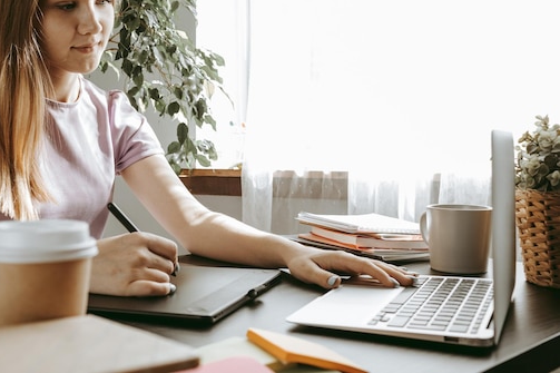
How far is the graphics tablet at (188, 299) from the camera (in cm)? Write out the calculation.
Edges: (88, 310), (282, 274)
Physical size ~ 24.3 cm
Size in the image = sqrt((282 - 88)**2 + (310 - 274)**2) = 197 px
Focal length ~ 710 px
Distance from the camera = focal length * physical size / size in the image = 710 * 24.3 / 197 = 87.6 cm
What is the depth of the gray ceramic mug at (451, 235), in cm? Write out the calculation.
Edges: (420, 231), (491, 231)
Physical size ~ 11.4 cm
Size in the image = 491 - 420 = 71 px
Distance from the camera = focal length * physical size / size in the image = 710 * 11.4 / 71 = 114.0 cm
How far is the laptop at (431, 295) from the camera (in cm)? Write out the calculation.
Edges: (298, 324), (510, 133)
Physical size ~ 32.6 cm
Size in the image = sqrt((510 - 298)**2 + (324 - 133)**2) = 285 px
Distance from the camera = focal length * physical size / size in the image = 710 * 32.6 / 285 = 81.2 cm
